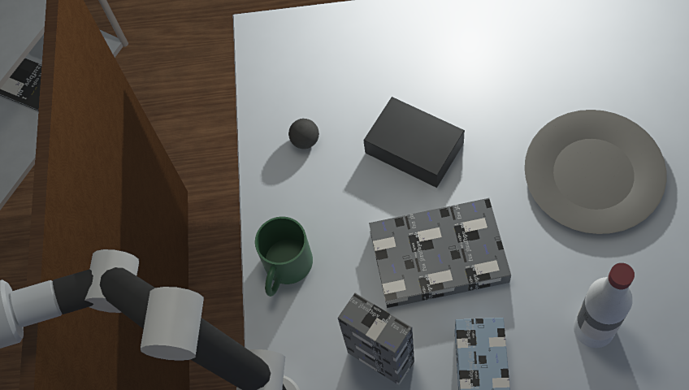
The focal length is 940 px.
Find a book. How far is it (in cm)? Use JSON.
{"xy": [439, 253], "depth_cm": 143.5}
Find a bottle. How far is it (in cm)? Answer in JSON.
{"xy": [604, 307], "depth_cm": 124.9}
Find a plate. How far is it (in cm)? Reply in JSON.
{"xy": [595, 171], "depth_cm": 150.2}
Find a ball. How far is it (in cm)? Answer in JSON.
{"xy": [303, 133], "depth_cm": 152.7}
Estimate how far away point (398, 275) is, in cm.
142.6
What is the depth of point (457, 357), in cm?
136.4
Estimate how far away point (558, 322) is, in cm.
140.7
